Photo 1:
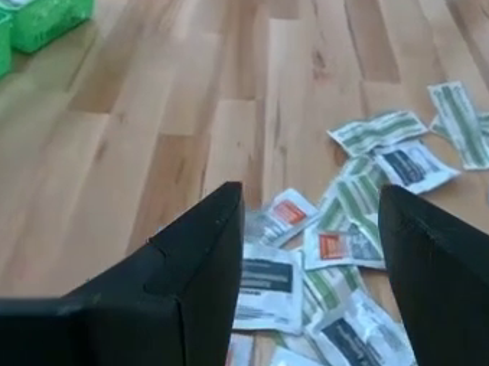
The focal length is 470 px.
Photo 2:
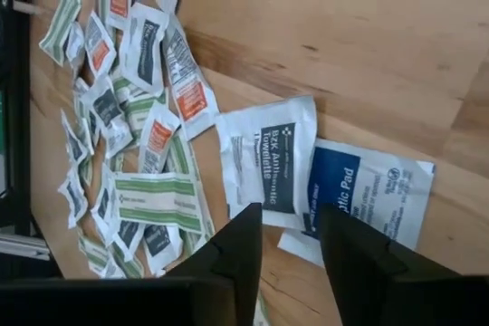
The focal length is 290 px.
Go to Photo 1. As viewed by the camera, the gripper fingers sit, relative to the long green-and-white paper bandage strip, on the left.
